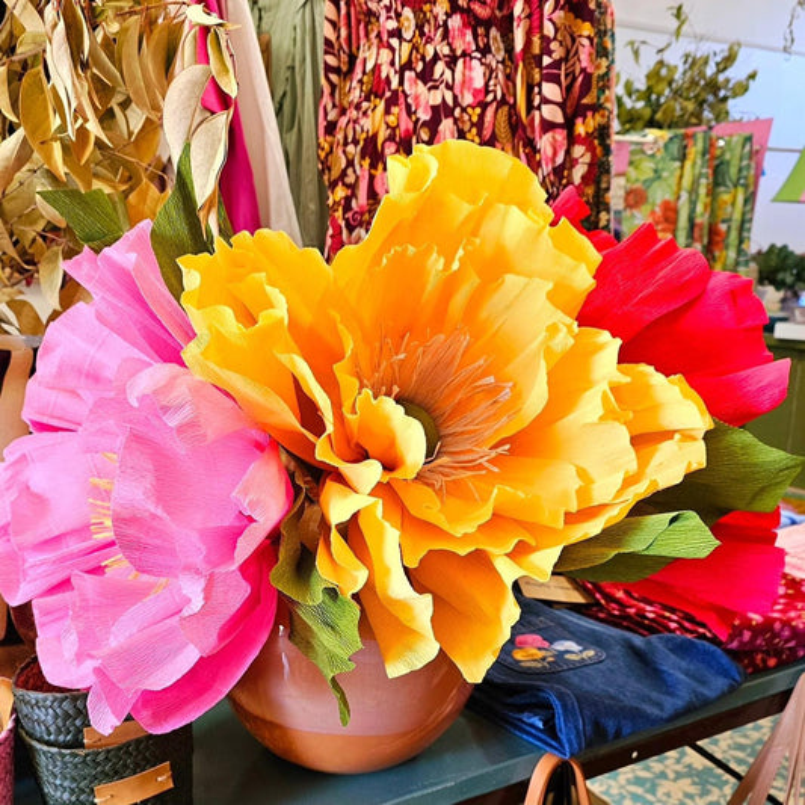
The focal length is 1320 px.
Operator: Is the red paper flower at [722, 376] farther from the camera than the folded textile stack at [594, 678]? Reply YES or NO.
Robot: NO
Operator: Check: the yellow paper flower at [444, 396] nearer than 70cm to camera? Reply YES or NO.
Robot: NO
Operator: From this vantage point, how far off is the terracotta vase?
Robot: 124.7cm
